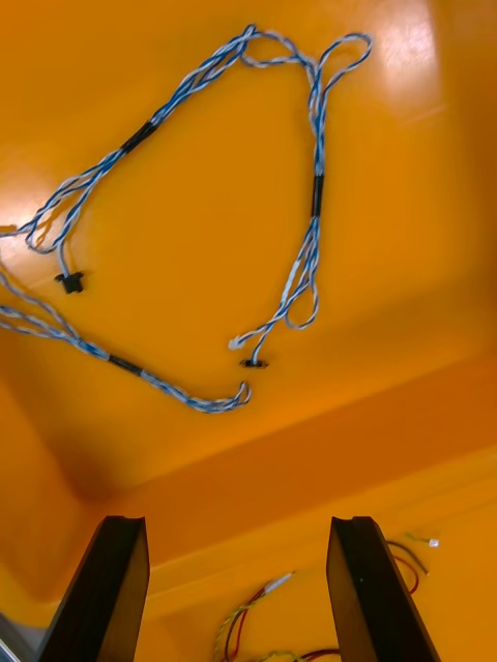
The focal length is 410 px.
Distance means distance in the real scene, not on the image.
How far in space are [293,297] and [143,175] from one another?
96 mm

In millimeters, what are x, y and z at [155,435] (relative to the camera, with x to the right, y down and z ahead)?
(-50, 63, 242)

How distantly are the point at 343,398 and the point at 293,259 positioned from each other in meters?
0.09

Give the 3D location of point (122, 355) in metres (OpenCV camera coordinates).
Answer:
(-0.064, 0.014, 0.225)

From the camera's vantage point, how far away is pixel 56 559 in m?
0.22

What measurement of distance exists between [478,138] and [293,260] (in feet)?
0.34

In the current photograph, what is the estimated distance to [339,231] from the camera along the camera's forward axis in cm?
20.8

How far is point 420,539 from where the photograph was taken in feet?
0.89

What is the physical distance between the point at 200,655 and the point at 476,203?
351 millimetres

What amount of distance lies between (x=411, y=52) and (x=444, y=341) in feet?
0.48

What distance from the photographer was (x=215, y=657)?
29.8 centimetres

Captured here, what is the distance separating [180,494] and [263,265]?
136 millimetres

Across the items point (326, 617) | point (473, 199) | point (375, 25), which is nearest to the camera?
point (375, 25)

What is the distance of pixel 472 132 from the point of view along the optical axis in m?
0.19

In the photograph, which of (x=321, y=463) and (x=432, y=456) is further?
(x=321, y=463)

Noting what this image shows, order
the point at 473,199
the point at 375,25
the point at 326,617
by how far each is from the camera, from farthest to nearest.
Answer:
the point at 326,617 → the point at 473,199 → the point at 375,25

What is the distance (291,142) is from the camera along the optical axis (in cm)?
19.4

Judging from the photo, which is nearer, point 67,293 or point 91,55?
point 91,55

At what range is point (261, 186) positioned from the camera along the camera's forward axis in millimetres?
200

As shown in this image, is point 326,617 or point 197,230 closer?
point 197,230

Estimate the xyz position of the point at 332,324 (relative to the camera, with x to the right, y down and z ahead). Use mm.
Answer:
(51, -4, 223)

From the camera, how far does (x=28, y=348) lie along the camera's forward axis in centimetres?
22.3

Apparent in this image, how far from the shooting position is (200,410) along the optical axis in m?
0.23
